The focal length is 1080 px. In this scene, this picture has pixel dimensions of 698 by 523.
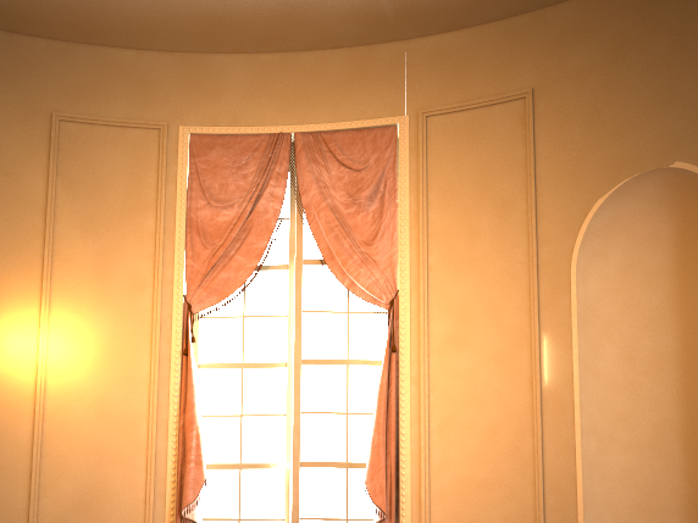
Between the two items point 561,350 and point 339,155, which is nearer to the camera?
point 561,350

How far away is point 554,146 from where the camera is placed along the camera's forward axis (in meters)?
6.19

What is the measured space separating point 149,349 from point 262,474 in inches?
40.1

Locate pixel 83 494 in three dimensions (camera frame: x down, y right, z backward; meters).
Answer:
(1.34, -1.53, -6.10)

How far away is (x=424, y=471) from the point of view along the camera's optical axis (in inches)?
237

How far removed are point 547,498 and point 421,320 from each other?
49.3 inches

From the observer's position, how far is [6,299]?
626cm

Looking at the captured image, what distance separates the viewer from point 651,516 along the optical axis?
5.73 metres

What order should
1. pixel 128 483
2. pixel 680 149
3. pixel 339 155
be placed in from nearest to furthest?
pixel 680 149
pixel 128 483
pixel 339 155

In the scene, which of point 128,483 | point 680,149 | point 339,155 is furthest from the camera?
point 339,155

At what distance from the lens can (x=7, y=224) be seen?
638 centimetres

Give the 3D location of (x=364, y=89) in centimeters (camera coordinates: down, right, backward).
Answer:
(-105, 9, -680)

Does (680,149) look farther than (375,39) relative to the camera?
No

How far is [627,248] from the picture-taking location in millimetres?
6100

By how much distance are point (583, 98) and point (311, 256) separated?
1831 millimetres

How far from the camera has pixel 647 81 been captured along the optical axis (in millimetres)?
5927

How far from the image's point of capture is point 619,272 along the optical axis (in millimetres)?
6088

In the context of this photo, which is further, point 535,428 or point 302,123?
point 302,123

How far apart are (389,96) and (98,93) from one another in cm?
180

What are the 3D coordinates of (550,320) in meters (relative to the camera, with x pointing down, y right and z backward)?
(0.32, 1.10, -5.95)

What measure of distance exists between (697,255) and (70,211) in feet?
11.9

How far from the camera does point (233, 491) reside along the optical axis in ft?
21.1

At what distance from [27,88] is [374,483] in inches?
125
